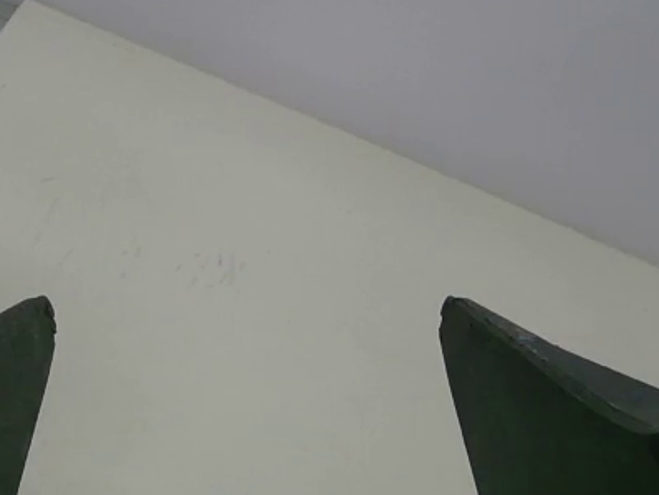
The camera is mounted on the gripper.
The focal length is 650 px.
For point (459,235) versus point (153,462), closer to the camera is point (153,462).
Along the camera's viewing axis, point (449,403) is 57.7 cm out.
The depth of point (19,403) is 12.1 cm.
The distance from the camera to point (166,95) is 63.4 cm.
